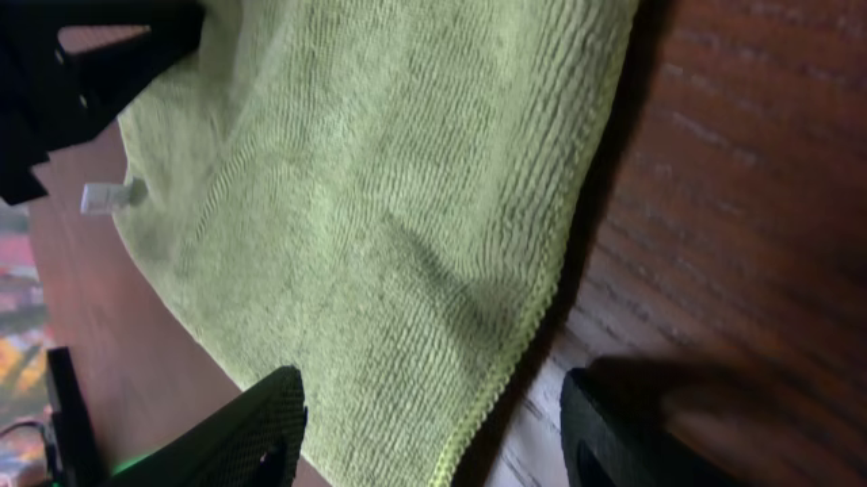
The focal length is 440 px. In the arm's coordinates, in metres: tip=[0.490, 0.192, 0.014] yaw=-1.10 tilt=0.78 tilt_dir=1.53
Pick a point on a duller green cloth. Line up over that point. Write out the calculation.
Duller green cloth: at (362, 142)
Spot straight below the gripper: (480, 376)
Gap right in the picture ~ -0.046 m
Gap up in the picture ~ 0.062 m
Picture right, in the arm's axes = (cos(yaw), sin(yaw)) = (cos(-1.10), sin(-1.10)) = (0.454, -0.891)
Picture up, in the arm's axes = (-sin(yaw), cos(yaw)) = (0.891, 0.454)
Move = gap right * picture right + gap up * picture up = -0.046 * (0.454, -0.891) + 0.062 * (0.891, 0.454) = (0.034, 0.069) m
Target = tip + move = (0.490, 0.192) + (0.034, 0.069) = (0.524, 0.261) m
Distance to move = sqrt(0.034**2 + 0.069**2) = 0.077 m
Lined up before the move (within 0.02 m)? 0.077 >= 0.02, so no
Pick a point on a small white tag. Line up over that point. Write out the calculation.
Small white tag: at (106, 196)
Spot straight below the gripper: (480, 376)
Gap right in the picture ~ -0.279 m
Gap up in the picture ~ 0.049 m
Picture right, in the arm's axes = (cos(yaw), sin(yaw)) = (cos(-1.10), sin(-1.10)) = (0.454, -0.891)
Picture up, in the arm's axes = (-sin(yaw), cos(yaw)) = (0.891, 0.454)
Move = gap right * picture right + gap up * picture up = -0.279 * (0.454, -0.891) + 0.049 * (0.891, 0.454) = (-0.083, 0.271) m
Target = tip + move = (0.490, 0.192) + (-0.083, 0.271) = (0.407, 0.463) m
Distance to move = sqrt((-0.083)**2 + 0.271**2) = 0.283 m
Lined up before the move (within 0.02 m)? 0.283 >= 0.02, so no
